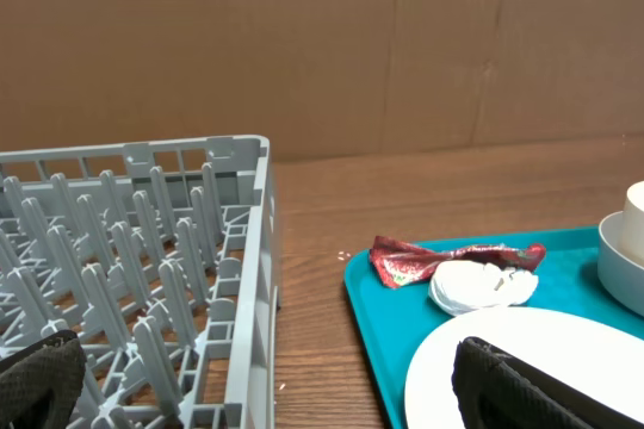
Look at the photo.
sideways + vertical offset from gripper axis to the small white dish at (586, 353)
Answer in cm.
Right: 21.7 cm; down: 12.8 cm.
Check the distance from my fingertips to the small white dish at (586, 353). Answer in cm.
Around 28.1 cm.
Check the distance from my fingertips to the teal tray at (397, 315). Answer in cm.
Around 25.3 cm.
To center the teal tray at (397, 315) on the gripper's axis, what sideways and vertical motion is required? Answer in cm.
Right: 10.5 cm; down: 14.3 cm.
